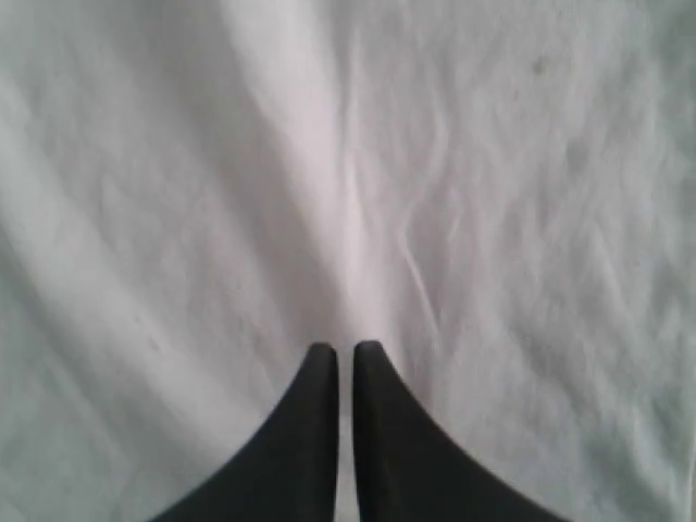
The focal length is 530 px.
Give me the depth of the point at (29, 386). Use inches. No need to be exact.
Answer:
8
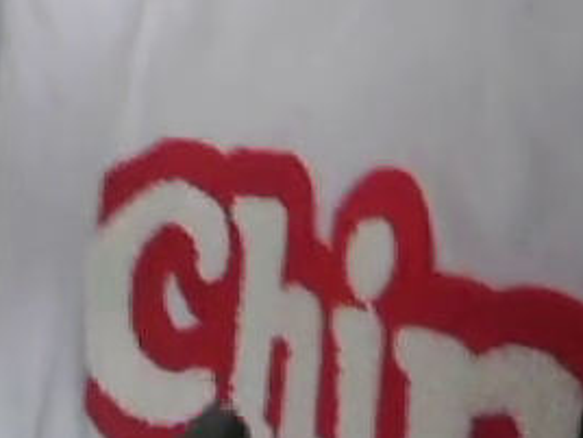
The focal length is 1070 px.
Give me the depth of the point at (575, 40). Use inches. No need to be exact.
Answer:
8
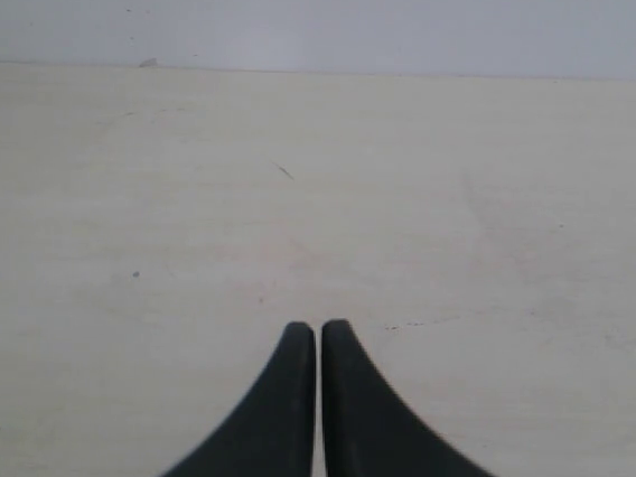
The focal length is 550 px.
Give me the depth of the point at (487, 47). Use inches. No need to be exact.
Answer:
24
